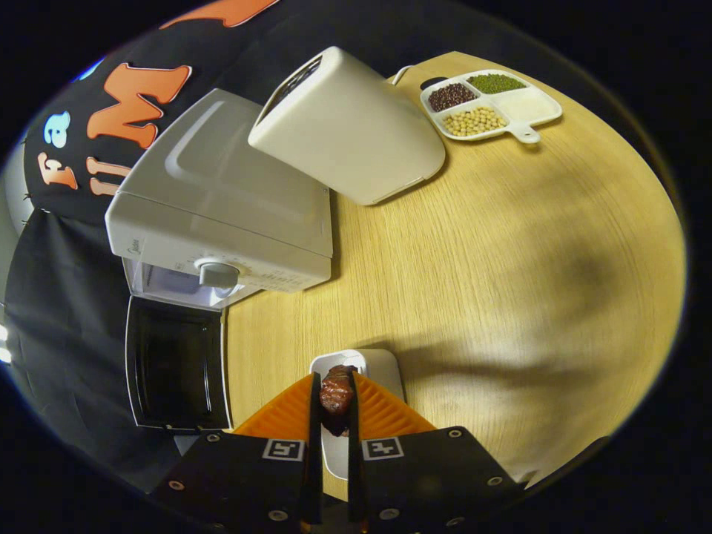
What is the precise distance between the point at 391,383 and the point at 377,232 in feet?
0.560

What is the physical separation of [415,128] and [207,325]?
570mm

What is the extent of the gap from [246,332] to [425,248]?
1.183 feet

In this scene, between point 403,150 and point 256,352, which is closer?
point 403,150

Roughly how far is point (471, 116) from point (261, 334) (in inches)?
17.95

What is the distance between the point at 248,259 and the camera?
20.0 centimetres

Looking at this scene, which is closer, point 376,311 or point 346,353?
point 346,353

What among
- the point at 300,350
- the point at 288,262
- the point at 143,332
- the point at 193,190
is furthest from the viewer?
the point at 143,332

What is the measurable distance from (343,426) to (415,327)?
0.127 meters

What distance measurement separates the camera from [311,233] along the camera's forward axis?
0.256m

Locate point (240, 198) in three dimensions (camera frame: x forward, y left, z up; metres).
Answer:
(0.203, 0.107, 0.076)

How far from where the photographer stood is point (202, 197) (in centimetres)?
17.4

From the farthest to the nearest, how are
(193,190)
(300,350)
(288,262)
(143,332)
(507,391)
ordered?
(143,332), (300,350), (288,262), (193,190), (507,391)

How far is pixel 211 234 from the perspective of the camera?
17.3cm

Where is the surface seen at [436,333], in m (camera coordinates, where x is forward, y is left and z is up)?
(0.190, -0.069, -0.063)

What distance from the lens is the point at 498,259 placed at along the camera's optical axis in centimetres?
17.0

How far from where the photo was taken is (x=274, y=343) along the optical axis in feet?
1.085

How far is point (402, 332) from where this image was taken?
0.689 feet

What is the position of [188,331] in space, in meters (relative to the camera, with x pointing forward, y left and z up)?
(0.435, 0.374, -0.166)

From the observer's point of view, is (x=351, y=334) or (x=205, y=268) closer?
(x=205, y=268)

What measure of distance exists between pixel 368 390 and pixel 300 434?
5.0cm

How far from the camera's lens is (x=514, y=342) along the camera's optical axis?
14.5 centimetres

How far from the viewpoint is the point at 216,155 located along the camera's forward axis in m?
0.193
